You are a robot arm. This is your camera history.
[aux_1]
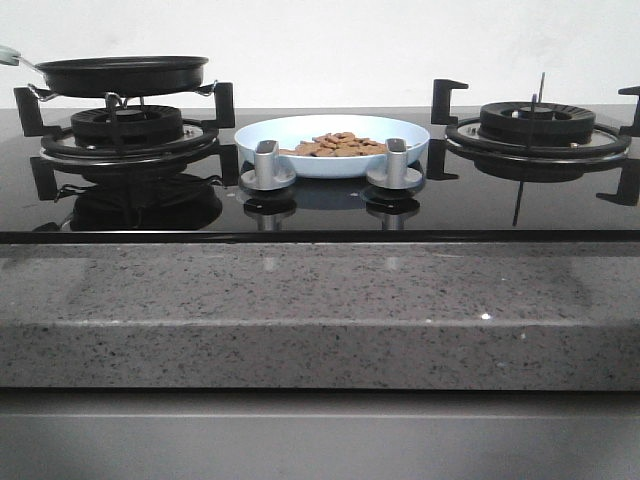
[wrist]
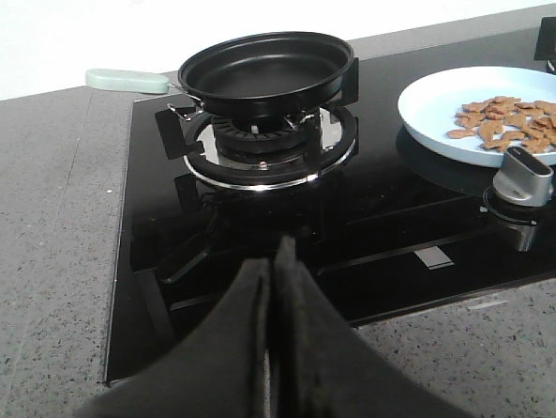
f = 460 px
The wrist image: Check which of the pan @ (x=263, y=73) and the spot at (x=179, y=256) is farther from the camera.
The pan @ (x=263, y=73)

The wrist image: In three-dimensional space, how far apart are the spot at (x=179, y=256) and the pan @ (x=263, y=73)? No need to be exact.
23cm

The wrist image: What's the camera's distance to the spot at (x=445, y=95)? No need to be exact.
50cm

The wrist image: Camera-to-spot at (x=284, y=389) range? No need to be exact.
9cm

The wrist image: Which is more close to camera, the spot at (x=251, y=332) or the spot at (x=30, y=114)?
The spot at (x=251, y=332)

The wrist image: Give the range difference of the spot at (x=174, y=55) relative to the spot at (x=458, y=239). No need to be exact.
34cm

